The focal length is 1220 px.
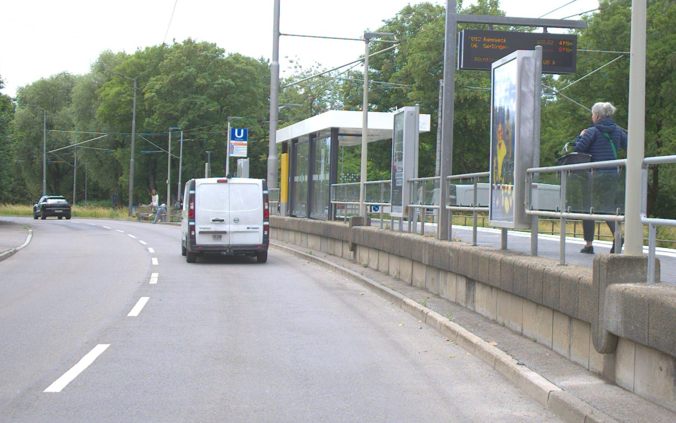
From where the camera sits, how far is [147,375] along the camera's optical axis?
1044cm

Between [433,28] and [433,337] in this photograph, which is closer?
[433,337]

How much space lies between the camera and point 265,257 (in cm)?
2763

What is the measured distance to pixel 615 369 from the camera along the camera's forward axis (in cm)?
916

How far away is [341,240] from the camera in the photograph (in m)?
29.2

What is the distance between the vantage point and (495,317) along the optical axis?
13.8m

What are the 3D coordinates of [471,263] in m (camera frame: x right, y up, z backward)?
(1.61, -0.62, -14.80)

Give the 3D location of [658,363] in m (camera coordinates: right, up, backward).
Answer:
(2.12, -1.00, -8.12)

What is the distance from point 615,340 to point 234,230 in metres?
18.6

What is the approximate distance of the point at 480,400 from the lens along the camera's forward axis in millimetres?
9353

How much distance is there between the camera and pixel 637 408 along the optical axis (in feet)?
27.0

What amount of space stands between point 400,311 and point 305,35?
2797cm

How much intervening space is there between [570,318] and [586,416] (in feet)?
7.38

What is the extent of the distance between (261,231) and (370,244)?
3453 millimetres

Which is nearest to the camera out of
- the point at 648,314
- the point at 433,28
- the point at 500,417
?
the point at 648,314

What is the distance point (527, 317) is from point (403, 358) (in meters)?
1.39

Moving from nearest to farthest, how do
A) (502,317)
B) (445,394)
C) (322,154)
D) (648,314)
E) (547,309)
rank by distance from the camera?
(648,314), (445,394), (547,309), (502,317), (322,154)

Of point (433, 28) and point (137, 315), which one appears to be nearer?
point (137, 315)

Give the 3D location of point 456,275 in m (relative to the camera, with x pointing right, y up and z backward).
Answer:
(1.57, -0.84, -16.20)

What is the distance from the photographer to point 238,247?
1057 inches

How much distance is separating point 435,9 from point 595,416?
70488 mm

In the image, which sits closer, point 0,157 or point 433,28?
point 0,157

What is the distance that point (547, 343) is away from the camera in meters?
11.4
